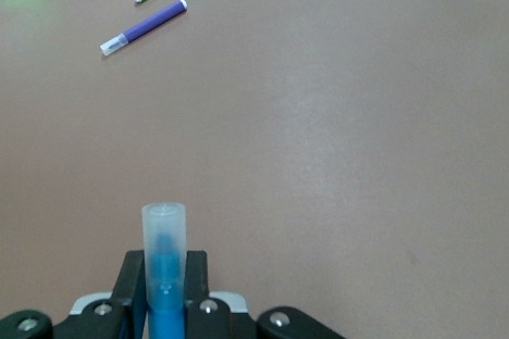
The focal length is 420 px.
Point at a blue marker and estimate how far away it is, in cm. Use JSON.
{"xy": [177, 8], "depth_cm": 57.4}
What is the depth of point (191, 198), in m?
0.365
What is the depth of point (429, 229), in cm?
29.2
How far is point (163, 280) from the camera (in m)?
0.147
